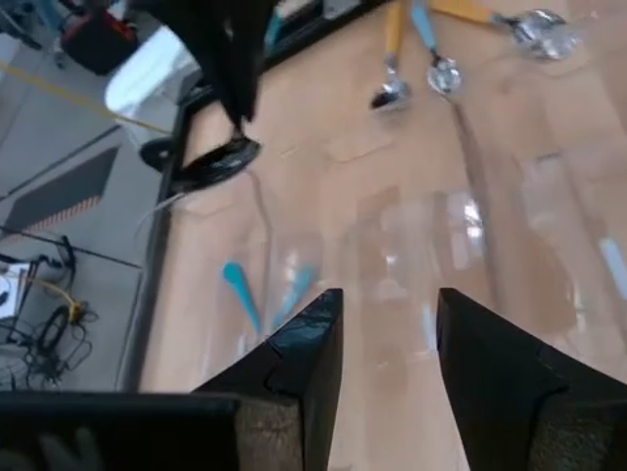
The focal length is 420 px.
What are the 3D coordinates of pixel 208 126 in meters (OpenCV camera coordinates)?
(-0.162, -0.169, 0.675)

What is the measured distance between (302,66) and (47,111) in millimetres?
4721

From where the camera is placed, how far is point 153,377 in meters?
0.508

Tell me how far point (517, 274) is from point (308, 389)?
0.943ft

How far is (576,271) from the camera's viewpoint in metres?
0.282

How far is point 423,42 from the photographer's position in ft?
1.543

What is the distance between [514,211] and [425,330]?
0.391 feet

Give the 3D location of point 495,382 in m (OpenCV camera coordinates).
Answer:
(0.032, 0.026, 0.071)

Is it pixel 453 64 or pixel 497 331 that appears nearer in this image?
pixel 497 331

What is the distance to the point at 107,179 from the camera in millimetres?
3059

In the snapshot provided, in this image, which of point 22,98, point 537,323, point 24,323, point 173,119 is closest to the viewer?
point 537,323

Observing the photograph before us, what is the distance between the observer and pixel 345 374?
14.11 inches

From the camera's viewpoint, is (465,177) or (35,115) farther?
(35,115)

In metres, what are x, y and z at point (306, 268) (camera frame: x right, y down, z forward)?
(-0.006, 0.034, 0.434)

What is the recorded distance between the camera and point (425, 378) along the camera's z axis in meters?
0.317

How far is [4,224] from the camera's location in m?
3.805

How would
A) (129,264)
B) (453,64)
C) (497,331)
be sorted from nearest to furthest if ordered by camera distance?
(497,331), (453,64), (129,264)

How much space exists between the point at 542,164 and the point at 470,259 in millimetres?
97

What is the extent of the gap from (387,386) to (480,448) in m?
0.266

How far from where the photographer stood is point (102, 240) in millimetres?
2720

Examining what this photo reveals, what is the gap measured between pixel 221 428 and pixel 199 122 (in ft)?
2.335

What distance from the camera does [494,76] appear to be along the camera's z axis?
0.393m
